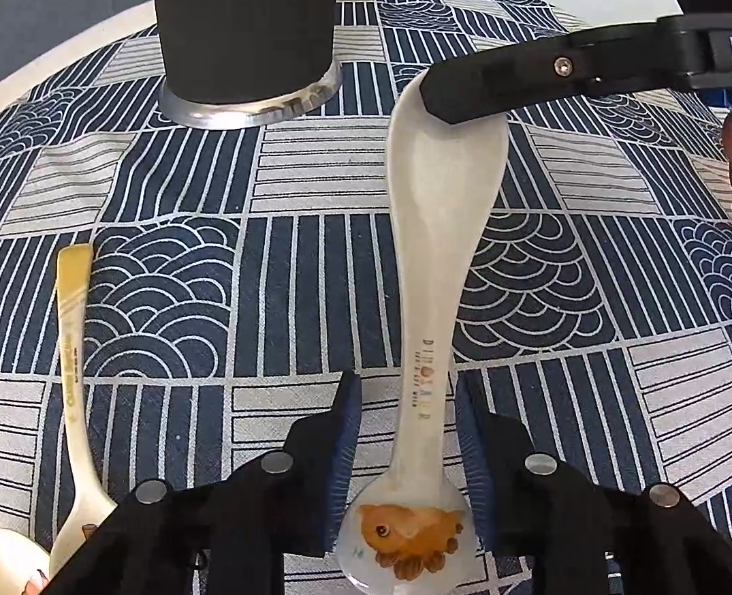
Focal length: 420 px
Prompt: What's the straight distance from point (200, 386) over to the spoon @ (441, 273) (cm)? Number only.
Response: 8.5

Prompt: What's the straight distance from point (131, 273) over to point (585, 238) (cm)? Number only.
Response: 20.2

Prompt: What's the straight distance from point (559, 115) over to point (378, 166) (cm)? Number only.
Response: 14.5

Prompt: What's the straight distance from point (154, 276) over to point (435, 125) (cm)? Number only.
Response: 11.8

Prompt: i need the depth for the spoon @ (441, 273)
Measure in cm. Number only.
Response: 10.9

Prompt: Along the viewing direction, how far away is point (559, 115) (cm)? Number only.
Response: 24.1

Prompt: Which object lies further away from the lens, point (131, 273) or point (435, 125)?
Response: point (131, 273)

